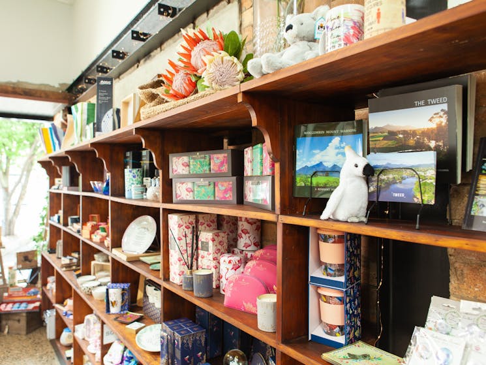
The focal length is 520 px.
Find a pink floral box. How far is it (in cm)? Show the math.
Pixel: (207, 164)
Edges: (169, 166), (243, 162)
Apparent size = sqrt((243 - 169)^2 + (166 - 162)^2) = 74 px
Actual size ≈ 26.2 cm
Depth = focal length * actual size / apparent size = 520 * 26.2 / 74 = 184.1 cm
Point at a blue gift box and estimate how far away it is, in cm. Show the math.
Pixel: (348, 317)
Edges: (312, 340), (360, 294)
Apparent size = sqrt((360 - 312)^2 + (340 - 294)^2) = 66 px
Actual size ≈ 17.8 cm
Depth = focal length * actual size / apparent size = 520 * 17.8 / 66 = 140.2 cm
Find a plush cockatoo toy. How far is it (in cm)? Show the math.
Pixel: (350, 190)
Edges: (342, 221), (359, 155)
Apparent size = sqrt((359 - 342)^2 + (221 - 155)^2) = 68 px
Actual size ≈ 16.2 cm
Depth = focal length * actual size / apparent size = 520 * 16.2 / 68 = 123.9 cm
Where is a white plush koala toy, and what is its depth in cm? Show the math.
Pixel: (296, 42)
Edges: (256, 77), (328, 8)
Apparent size = sqrt((328 - 256)^2 + (77 - 8)^2) = 100 px
Actual size ≈ 26.1 cm
Depth = focal length * actual size / apparent size = 520 * 26.1 / 100 = 135.7 cm
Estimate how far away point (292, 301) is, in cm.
141.3
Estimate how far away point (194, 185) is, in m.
1.915
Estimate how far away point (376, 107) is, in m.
1.272
